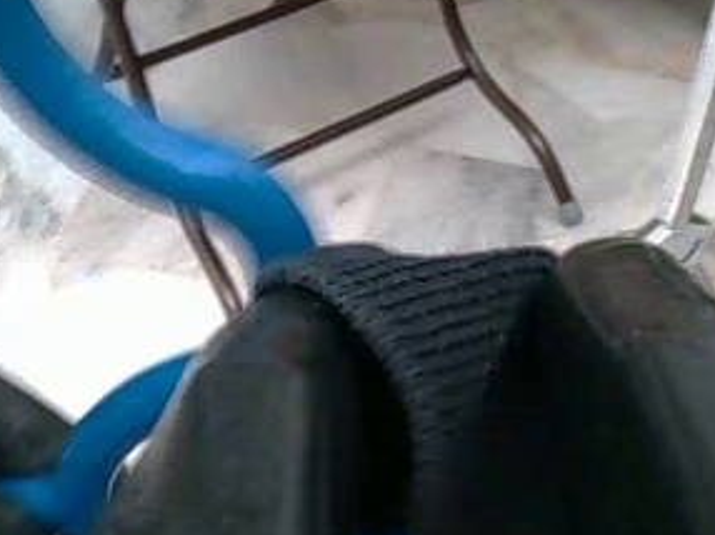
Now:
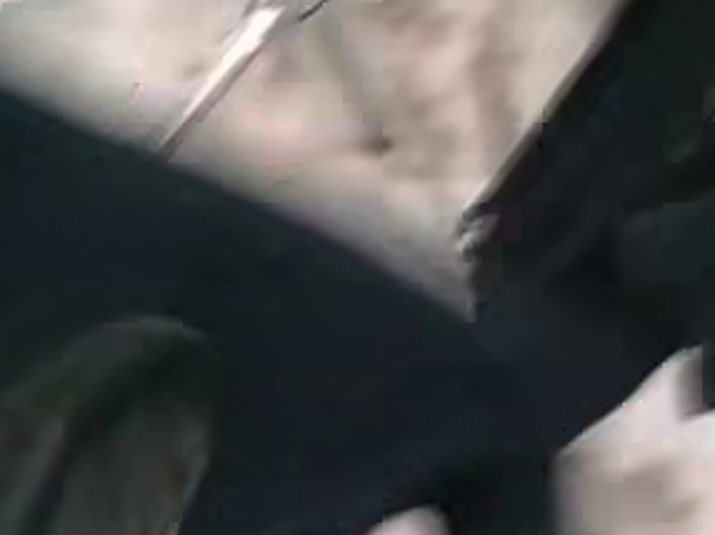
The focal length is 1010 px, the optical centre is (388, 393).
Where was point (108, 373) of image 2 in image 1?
on the gripper
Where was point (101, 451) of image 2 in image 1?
on the gripper
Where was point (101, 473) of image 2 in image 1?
on the gripper
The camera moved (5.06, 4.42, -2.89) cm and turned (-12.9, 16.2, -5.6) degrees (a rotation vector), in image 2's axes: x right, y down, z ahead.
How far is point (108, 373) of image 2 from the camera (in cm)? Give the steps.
Match in image 1: it moves with the camera, so can't triangulate
Estimated depth ~ 8.0 cm
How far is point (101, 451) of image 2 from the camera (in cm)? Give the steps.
Match in image 1: it moves with the camera, so can't triangulate
Estimated depth ~ 7.5 cm
